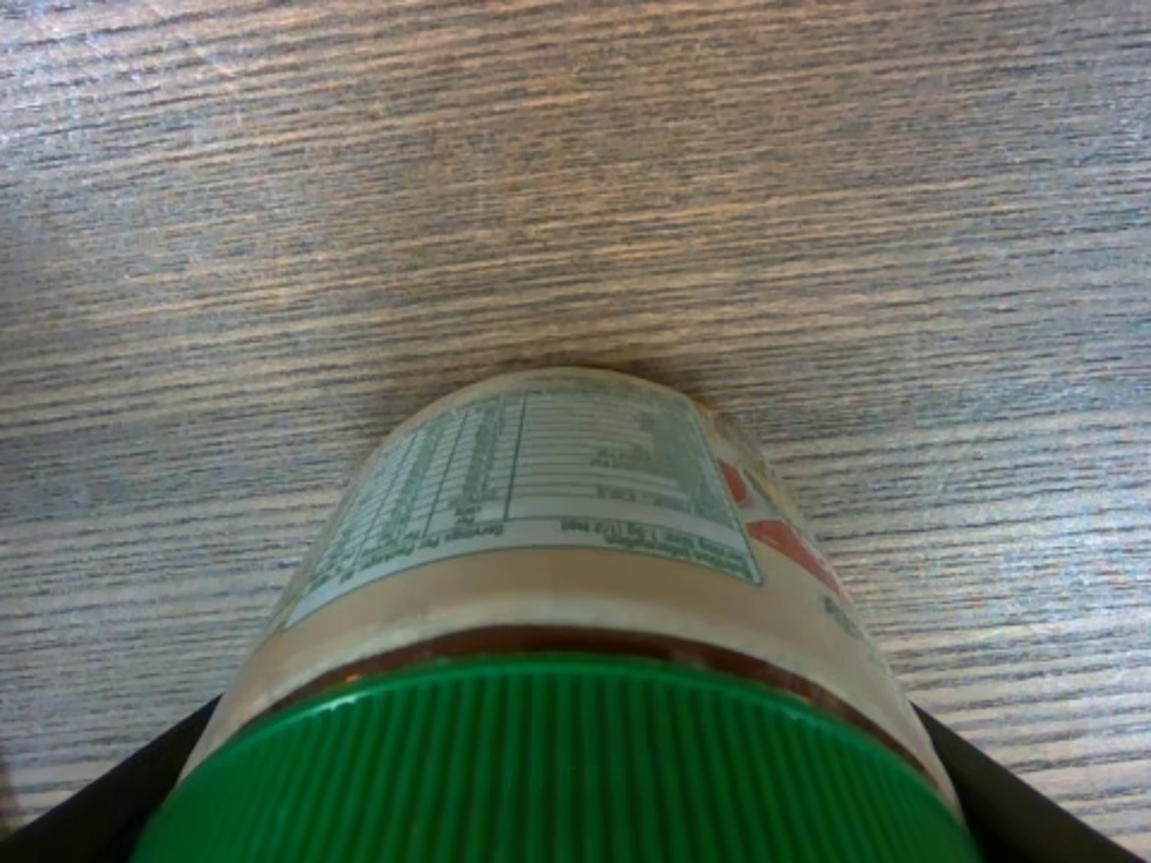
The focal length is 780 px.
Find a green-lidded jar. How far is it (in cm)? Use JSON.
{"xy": [562, 674], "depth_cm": 5.2}
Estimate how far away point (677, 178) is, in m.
0.096
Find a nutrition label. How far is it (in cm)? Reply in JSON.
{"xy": [547, 468], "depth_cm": 7.6}
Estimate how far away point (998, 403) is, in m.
0.107
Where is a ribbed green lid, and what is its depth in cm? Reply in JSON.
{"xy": [588, 758], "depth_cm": 4.7}
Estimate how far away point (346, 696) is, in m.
0.054
